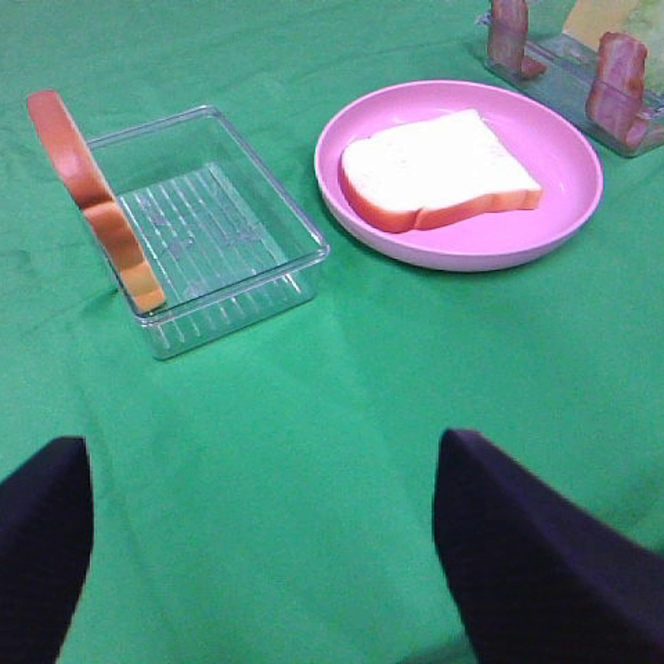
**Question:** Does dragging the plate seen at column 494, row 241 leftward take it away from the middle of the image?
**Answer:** no

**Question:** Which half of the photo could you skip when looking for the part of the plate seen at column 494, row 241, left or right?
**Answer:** left

